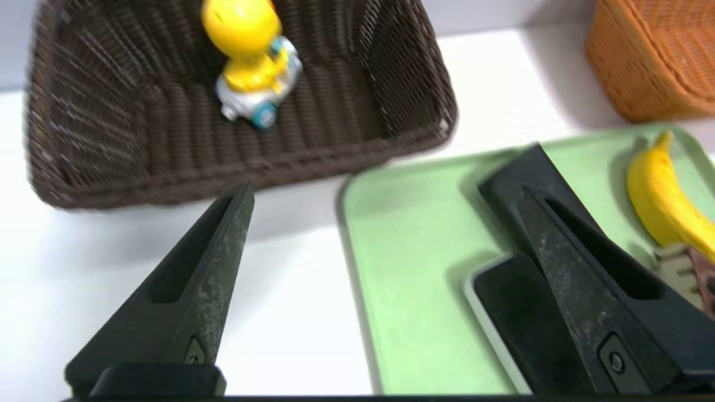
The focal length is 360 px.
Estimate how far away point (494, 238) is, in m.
0.335
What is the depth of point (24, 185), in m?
0.339
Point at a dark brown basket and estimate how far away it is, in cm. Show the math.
Position in the image: (100, 167)
Endpoints: (27, 104), (456, 104)
Apparent size = 456 - 27 = 429 px
Real size ~ 30.2 cm
Depth = focal length * real size / apparent size = 360 * 30.2 / 429 = 25.3 cm
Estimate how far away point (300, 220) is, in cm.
33.8
